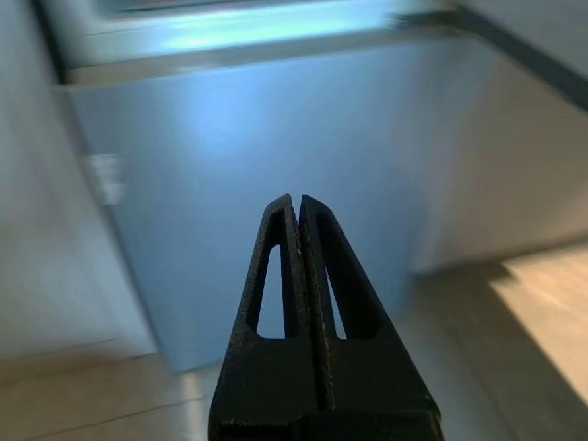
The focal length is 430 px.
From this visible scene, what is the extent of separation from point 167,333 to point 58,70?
582 millimetres

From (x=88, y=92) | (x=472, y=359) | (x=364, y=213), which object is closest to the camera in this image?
(x=88, y=92)

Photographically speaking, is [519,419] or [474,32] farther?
[519,419]

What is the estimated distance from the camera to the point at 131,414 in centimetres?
101.9

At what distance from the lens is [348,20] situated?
1.969ft

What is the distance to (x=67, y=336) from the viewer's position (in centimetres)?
98.3

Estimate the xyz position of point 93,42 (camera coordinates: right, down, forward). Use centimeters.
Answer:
(-26.7, -23.7, 54.8)

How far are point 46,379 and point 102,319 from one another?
28.9cm

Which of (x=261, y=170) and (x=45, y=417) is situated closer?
(x=261, y=170)

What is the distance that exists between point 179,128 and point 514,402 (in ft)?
3.378

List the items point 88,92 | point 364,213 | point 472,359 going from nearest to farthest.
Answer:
1. point 88,92
2. point 364,213
3. point 472,359

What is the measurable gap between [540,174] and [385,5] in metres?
0.610

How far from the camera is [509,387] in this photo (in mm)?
1106

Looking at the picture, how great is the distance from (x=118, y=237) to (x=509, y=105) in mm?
741

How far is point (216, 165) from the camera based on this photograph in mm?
651

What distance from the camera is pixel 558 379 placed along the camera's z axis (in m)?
1.127

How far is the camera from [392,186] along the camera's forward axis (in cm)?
79.2

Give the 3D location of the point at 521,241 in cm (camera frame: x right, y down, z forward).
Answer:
(61.3, 5.6, 120.2)

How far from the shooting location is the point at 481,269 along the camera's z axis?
135.4 centimetres

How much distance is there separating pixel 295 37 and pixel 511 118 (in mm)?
477

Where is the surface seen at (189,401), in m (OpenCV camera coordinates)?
(-0.263, 0.452, 1.048)

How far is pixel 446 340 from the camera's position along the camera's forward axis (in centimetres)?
119.3

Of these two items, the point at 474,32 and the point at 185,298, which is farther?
the point at 185,298
